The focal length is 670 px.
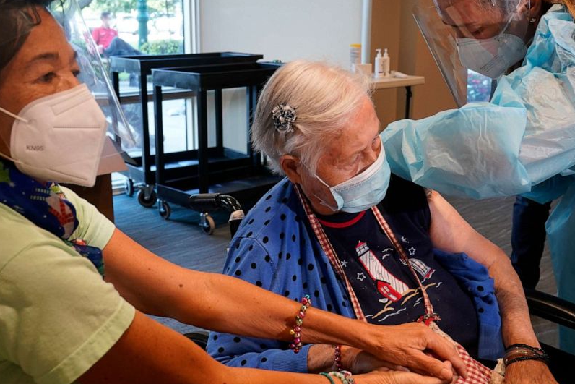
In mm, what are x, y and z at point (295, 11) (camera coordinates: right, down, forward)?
(66, -1427, 5296)

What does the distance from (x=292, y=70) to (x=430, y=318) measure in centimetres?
64

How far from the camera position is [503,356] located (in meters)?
1.57

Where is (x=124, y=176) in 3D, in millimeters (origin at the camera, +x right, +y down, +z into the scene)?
(-1213, -118, 5004)

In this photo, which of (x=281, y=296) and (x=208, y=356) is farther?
(x=281, y=296)

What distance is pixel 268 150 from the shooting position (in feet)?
5.15

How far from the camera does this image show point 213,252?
3813 millimetres

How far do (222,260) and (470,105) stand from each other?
2.40m

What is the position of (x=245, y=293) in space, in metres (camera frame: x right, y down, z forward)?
(-0.08, 0.20, 1.30)

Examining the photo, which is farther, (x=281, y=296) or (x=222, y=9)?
(x=222, y=9)

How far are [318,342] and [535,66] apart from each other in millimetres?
774

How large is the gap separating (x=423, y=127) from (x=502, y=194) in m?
0.23

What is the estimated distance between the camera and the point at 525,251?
289cm

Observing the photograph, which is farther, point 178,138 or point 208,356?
point 178,138

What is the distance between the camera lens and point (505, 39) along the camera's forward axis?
5.32 feet

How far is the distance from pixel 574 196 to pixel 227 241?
2511 millimetres

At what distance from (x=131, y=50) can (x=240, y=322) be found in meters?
4.19

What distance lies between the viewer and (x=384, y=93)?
5.40 metres

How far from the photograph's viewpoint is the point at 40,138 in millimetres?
906

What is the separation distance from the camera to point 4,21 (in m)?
0.86

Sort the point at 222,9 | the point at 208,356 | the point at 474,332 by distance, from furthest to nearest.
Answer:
the point at 222,9 → the point at 474,332 → the point at 208,356

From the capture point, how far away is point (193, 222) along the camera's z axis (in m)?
4.37

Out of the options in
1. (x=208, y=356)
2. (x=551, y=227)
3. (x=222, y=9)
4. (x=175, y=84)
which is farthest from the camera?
(x=222, y=9)
